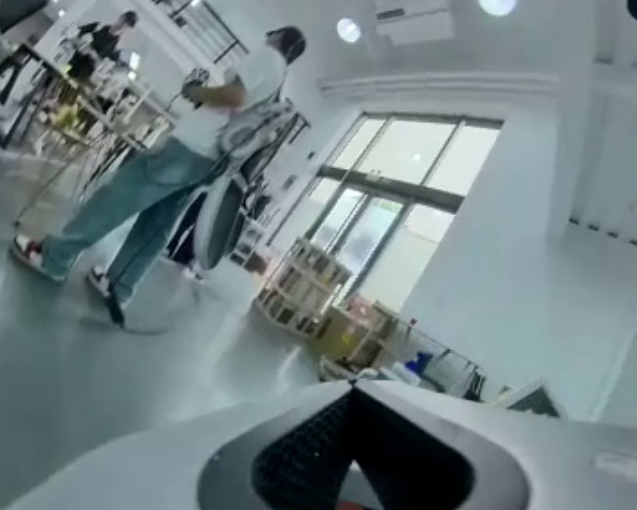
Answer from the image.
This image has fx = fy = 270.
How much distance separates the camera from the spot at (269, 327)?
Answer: About 2.56 m
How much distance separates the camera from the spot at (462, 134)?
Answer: About 4.15 m
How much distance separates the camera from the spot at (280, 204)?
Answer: About 5.73 m
